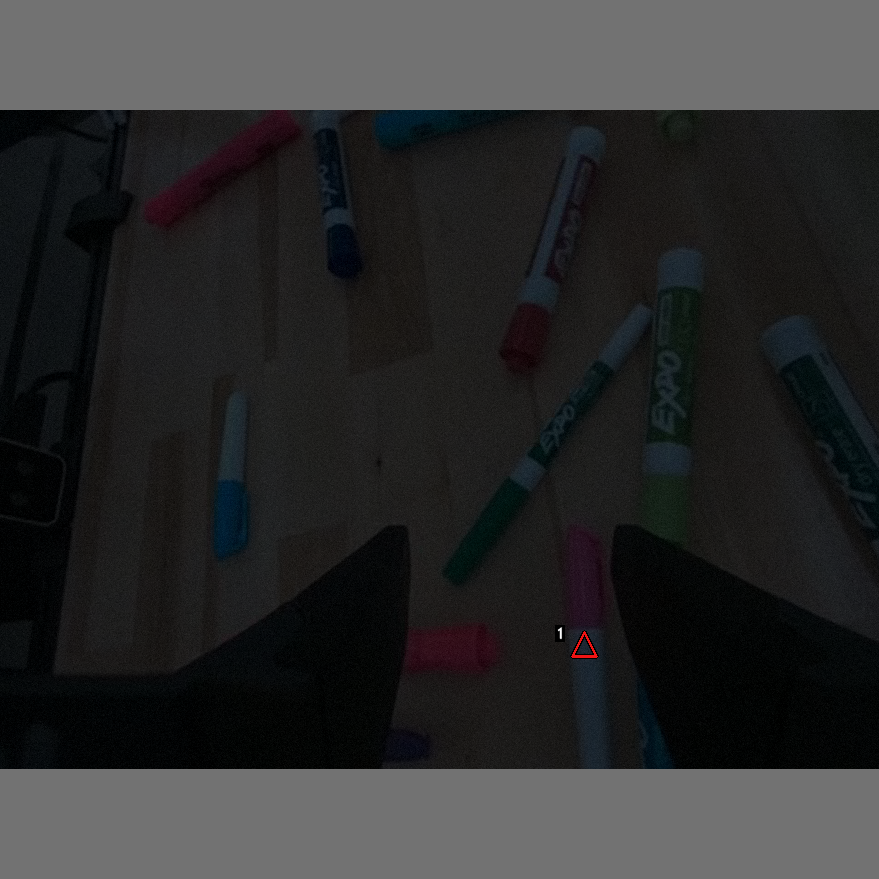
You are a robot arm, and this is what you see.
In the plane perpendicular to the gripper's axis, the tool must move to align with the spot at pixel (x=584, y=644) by 3.4 cm to the right and 8.0 cm down.
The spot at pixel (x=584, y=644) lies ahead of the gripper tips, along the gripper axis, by 7.1 cm.
